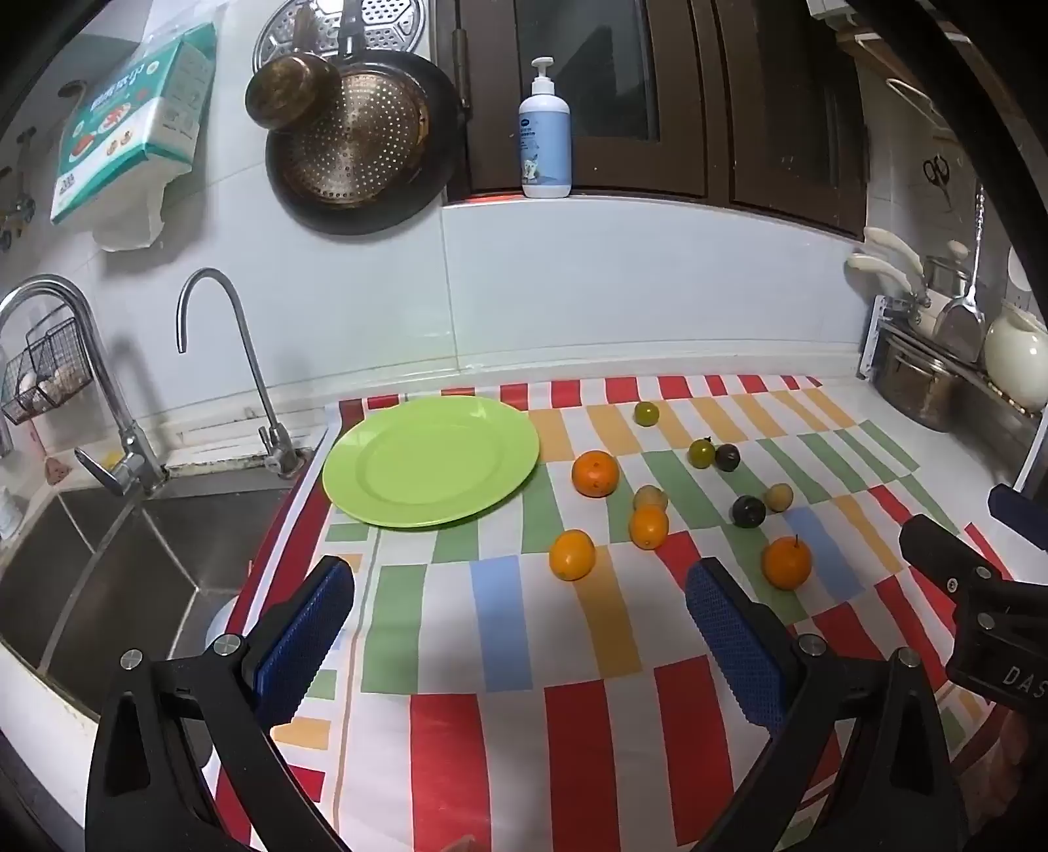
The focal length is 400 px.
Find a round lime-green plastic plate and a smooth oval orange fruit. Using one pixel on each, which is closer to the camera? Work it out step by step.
Round lime-green plastic plate: at (434, 459), depth ~ 40.1 cm
Smooth oval orange fruit: at (649, 525), depth ~ 28.3 cm
Comparison: 28.3 < 40.1
Closer to the camera: smooth oval orange fruit
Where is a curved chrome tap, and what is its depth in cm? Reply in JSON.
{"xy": [281, 459], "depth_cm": 40.2}
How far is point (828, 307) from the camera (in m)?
0.490
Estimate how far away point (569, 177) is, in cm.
39.4
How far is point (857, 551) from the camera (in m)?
0.250
